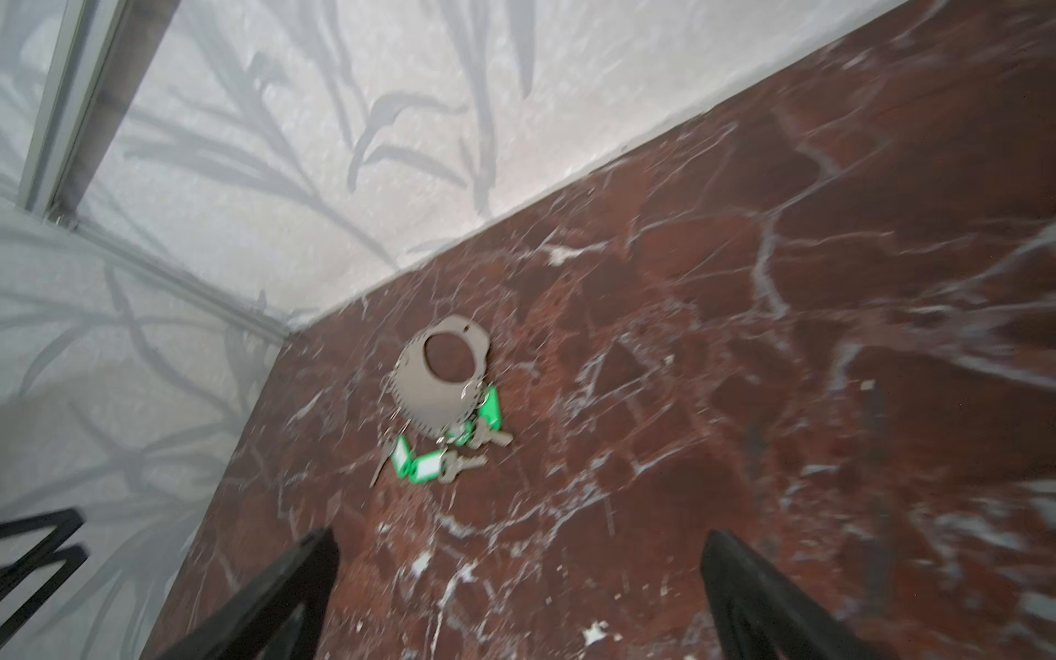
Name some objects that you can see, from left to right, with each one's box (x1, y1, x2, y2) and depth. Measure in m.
- key with green cover: [391, 435, 415, 478], 0.383 m
- key with green cover: [408, 449, 447, 484], 0.356 m
- key with green cover: [444, 419, 475, 446], 0.341 m
- key with green cover: [478, 386, 502, 431], 0.341 m

